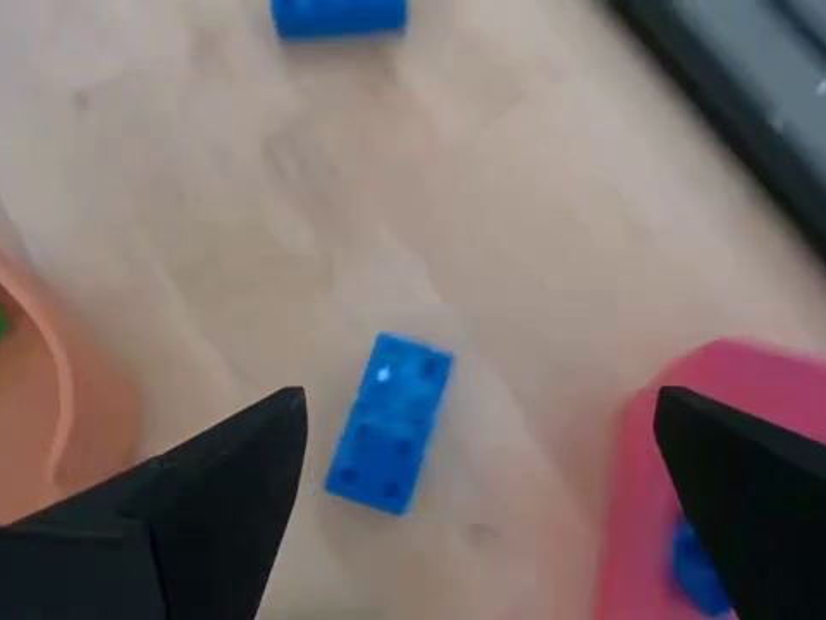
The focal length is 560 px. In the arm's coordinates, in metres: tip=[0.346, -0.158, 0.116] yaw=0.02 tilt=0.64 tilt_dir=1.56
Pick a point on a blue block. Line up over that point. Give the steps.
Blue block: at (393, 415)
Spot straight below the gripper: (445, 439)
Error right in the picture ≈ -0.021 m
Error up in the picture ≈ 0.007 m
Picture right, in the arm's axes = (cos(yaw), sin(yaw)) = (cos(0.02), sin(0.02)) = (1.000, 0.020)
Picture up, in the arm's axes = (-sin(yaw), cos(yaw)) = (-0.020, 1.000)
Move = error right · picture right + error up · picture up = -0.021 · (1.000, 0.020) + 0.007 · (-0.020, 1.000) = (-0.021, 0.007) m
Goal = tip + move = (0.346, -0.158) + (-0.021, 0.007) = (0.325, -0.151) m
Length of the move = √((-0.021)² + 0.007²) = 0.022 m
Already lined up (within 0.02 m)? 0.022 ≥ 0.02, so no
